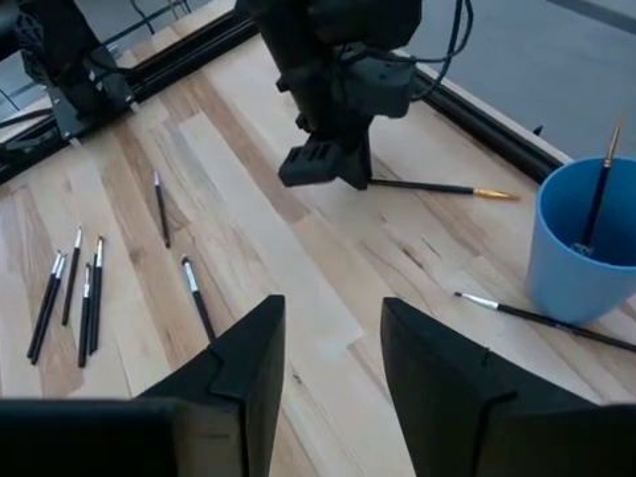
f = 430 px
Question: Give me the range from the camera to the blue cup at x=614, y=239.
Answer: 33.0 centimeters

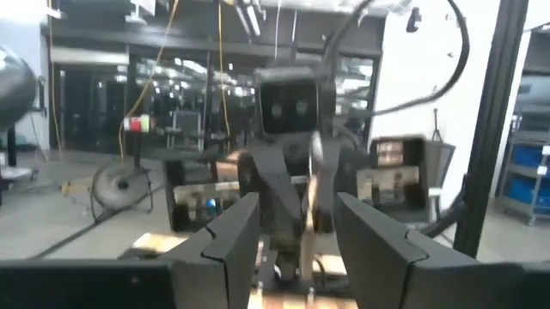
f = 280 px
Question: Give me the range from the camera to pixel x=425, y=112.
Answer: 427.0 centimeters

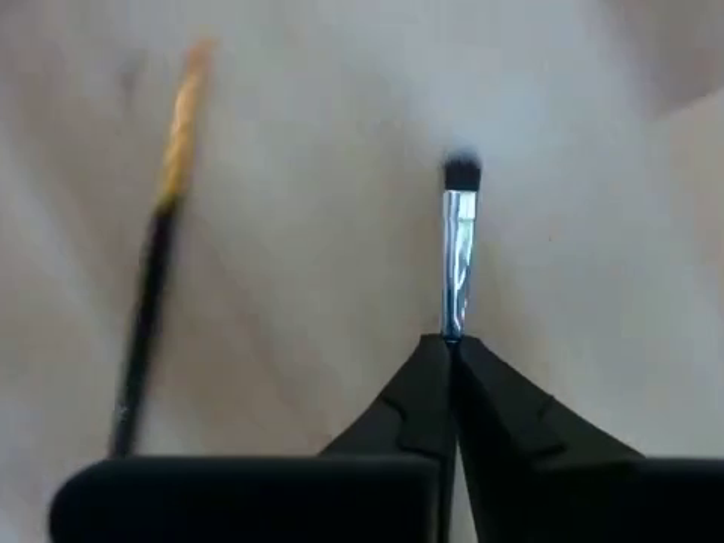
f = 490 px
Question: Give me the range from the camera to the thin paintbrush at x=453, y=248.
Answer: 11.1 centimeters

